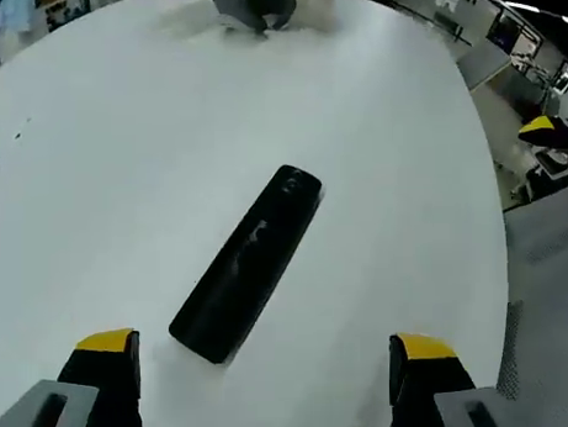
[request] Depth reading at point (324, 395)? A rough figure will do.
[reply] about 14 cm
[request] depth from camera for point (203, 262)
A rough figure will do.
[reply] about 17 cm
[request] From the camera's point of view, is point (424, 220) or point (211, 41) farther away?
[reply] point (211, 41)
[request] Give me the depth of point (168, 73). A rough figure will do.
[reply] about 29 cm
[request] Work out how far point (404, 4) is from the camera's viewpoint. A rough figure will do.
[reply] about 365 cm
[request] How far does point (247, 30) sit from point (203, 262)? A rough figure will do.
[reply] about 42 cm
